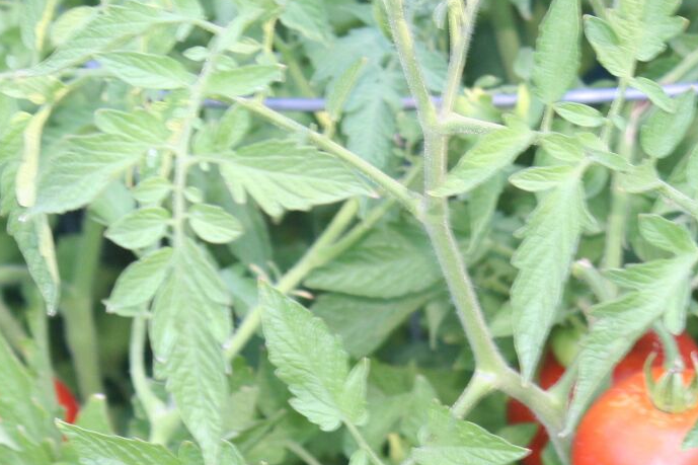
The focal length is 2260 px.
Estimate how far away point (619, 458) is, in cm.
72.2
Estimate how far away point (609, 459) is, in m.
0.724
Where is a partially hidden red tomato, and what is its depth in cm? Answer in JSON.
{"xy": [617, 376], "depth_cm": 79.4}
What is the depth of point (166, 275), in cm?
65.2
